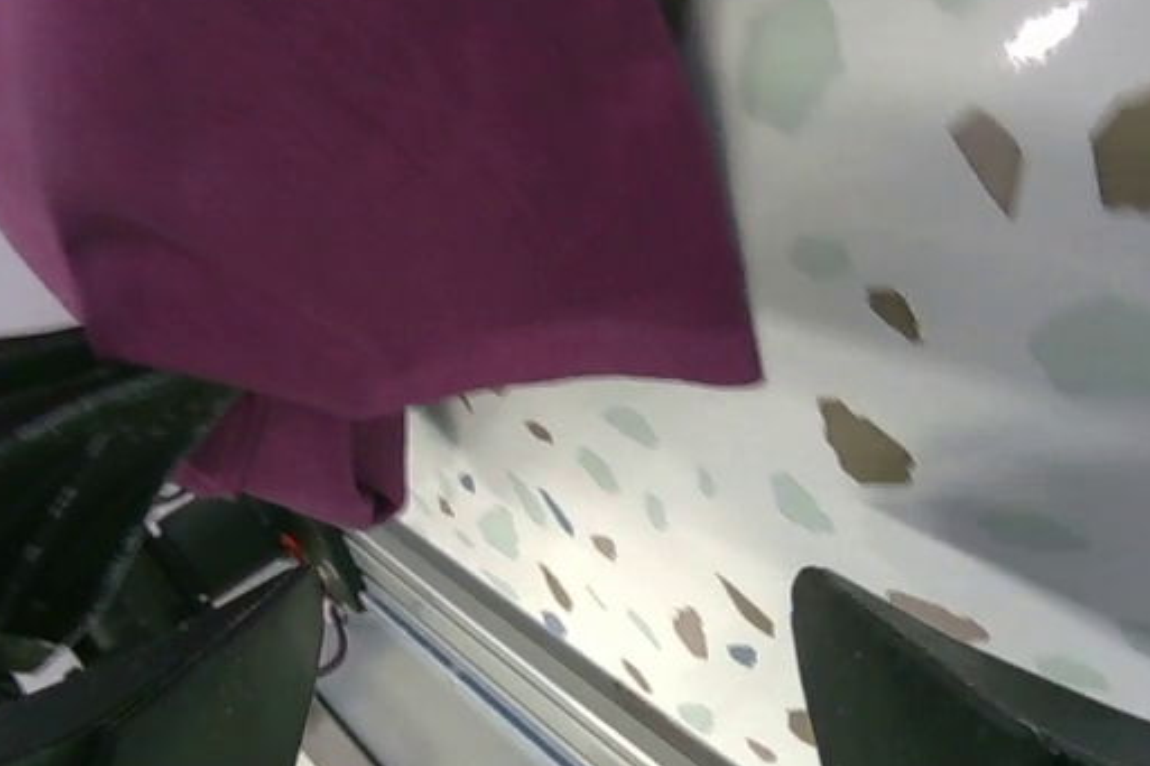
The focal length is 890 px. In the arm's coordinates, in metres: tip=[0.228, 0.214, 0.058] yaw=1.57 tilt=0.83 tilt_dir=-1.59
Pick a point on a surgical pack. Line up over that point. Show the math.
Surgical pack: at (346, 155)
Going straight down, the gripper lands at: (758, 434)
Error right in the image ≈ -0.071 m
Error up in the image ≈ 0.045 m
Image right, in the arm's axes = (cos(yaw), sin(yaw)) = (cos(1.57), sin(1.57)) = (0.001, 1.000)
Image up, in the arm's axes = (-sin(yaw), cos(yaw)) = (-1.000, 0.001)
Move = error right × image right + error up × image up = -0.071 × (0.001, 1.000) + 0.045 × (-1.000, 0.001) = (-0.045, -0.071) m
Goal = tip + move = (0.228, 0.214) + (-0.045, -0.071) = (0.183, 0.143) m
Distance to move = √((-0.045)² + (-0.071)²) = 0.084 m
Lined up to begin with (within 0.02 m)? 0.084 ≥ 0.02, so no
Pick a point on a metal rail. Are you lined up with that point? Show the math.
Metal rail: at (572, 706)
Going straight down, the gripper lands at: (758, 434)
Error right in the image ≈ -0.053 m
Error up in the image ≈ -0.198 m
Image right, in the arm's axes = (cos(yaw), sin(yaw)) = (cos(1.57), sin(1.57)) = (0.001, 1.000)
Image up, in the arm's axes = (-sin(yaw), cos(yaw)) = (-1.000, 0.001)
Move = error right × image right + error up × image up = -0.053 × (0.001, 1.000) + (-0.198) × (-1.000, 0.001) = (0.198, -0.053) m
Goal = tip + move = (0.228, 0.214) + (0.198, -0.053) = (0.426, 0.161) m
Distance to move = √(0.198² + (-0.053)²) = 0.205 m
Lined up (within 0.02 m)? 0.205 ≥ 0.02, so no
